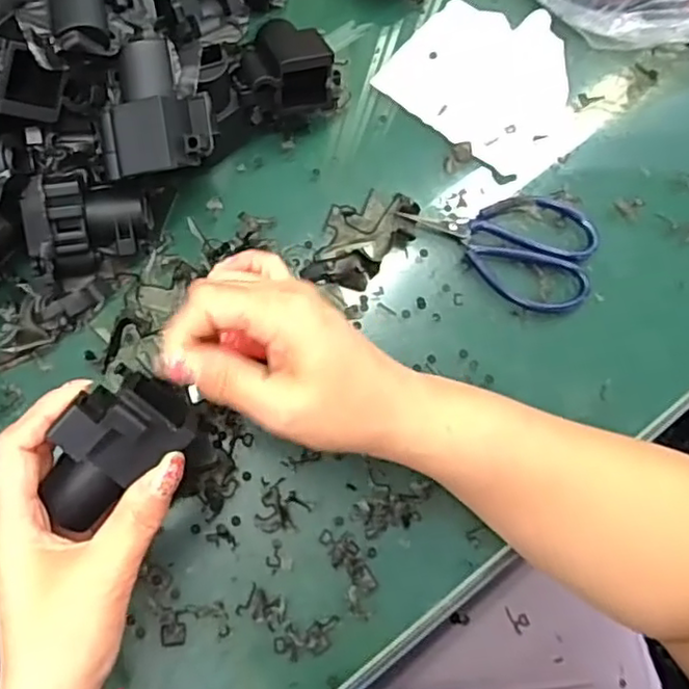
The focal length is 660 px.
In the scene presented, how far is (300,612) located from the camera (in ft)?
1.20

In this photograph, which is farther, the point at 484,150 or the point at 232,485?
the point at 484,150

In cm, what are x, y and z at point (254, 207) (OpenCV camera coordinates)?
(-5.9, -8.8, 41.3)

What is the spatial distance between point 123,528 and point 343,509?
141 mm

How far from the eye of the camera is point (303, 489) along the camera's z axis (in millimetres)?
381

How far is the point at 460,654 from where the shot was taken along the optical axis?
0.54m

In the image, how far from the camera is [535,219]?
43.8 cm

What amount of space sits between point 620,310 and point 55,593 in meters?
0.35

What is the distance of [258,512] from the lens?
37.3cm

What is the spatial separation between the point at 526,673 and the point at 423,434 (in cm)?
30.7

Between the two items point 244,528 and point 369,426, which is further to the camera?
point 244,528

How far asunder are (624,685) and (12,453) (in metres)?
0.46

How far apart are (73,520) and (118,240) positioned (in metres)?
0.16

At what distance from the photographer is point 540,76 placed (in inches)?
17.86

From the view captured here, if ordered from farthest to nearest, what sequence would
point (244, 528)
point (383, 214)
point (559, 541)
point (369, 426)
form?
point (383, 214) > point (244, 528) > point (559, 541) > point (369, 426)

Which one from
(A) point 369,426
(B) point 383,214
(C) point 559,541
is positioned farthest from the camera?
(B) point 383,214

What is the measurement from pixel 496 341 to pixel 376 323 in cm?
7.0

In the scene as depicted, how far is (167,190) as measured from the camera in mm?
401

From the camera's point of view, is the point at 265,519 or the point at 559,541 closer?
the point at 559,541

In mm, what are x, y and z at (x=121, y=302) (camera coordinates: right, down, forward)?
(-136, -25, 382)

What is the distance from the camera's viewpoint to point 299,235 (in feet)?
1.35

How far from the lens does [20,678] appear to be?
25.9 cm

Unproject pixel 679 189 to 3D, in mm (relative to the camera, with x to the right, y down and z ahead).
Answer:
(210, -103, 463)
